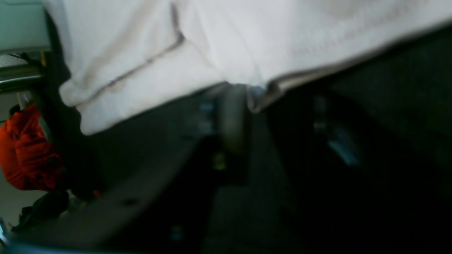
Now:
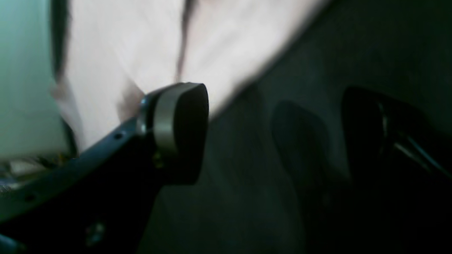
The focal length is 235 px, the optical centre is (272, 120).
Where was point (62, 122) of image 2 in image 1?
[46, 13]
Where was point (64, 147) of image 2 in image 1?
[48, 47]
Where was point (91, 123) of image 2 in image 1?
[85, 22]
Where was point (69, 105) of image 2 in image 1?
out of view
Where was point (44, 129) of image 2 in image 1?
[23, 20]
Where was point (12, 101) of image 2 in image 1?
out of view
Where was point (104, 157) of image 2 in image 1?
on the gripper
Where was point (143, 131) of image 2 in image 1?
on the gripper
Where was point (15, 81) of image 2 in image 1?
out of view
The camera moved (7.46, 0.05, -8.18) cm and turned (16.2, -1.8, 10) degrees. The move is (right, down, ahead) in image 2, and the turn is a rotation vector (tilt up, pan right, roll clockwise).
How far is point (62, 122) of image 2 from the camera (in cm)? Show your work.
Match in image 1: (46, 13)
Lens distortion: small
Without the rotation = (46, 13) rotated by (-16.2, 1.8, -10) degrees = (64, 123)
Shift in x = 64 - 62 = 2 px, too small to triangulate
Estimated depth: about 59.0 cm
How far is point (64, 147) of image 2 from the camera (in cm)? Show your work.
Match in image 1: (48, 47)
Lens distortion: small
Without the rotation = (48, 47) rotated by (-16.2, 1.8, -10) degrees = (63, 153)
Shift in y = 153 - 147 = 6 px, too small to triangulate
Estimated depth: about 59.0 cm
